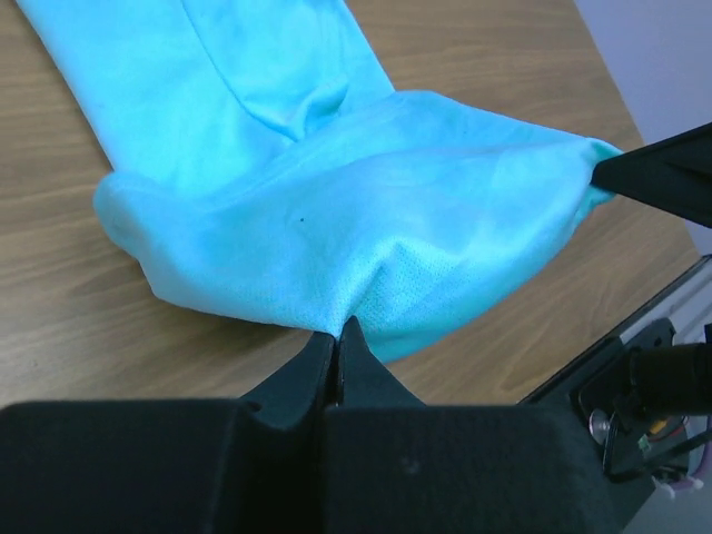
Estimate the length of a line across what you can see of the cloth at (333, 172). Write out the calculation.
Actual size ≈ 26.9 cm
Endpoints: (79, 104), (570, 236)
Size in the image = sqrt((570 - 79)^2 + (236 - 104)^2) = 508 px
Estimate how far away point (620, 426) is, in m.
0.38
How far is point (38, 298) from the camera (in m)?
0.21
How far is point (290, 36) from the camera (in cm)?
32.7
